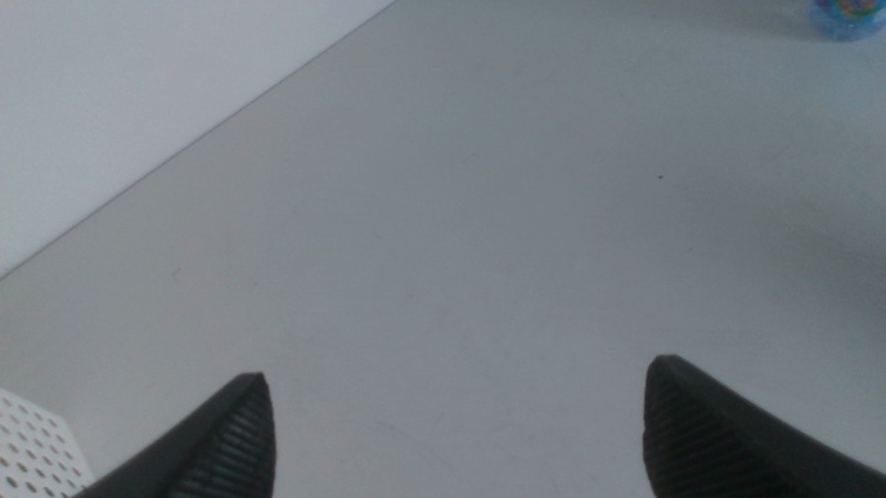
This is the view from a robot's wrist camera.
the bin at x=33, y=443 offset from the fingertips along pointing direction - 10 inches
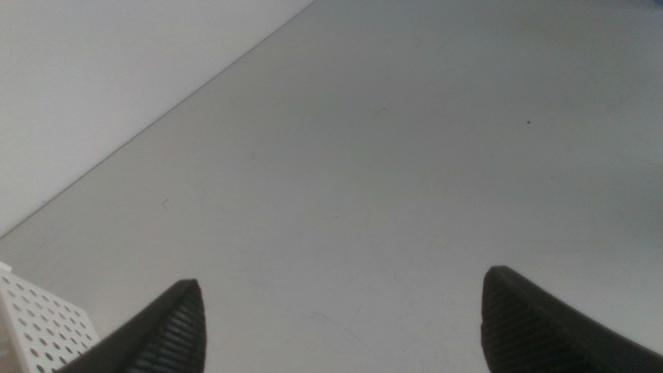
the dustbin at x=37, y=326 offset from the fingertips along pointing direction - 9 inches
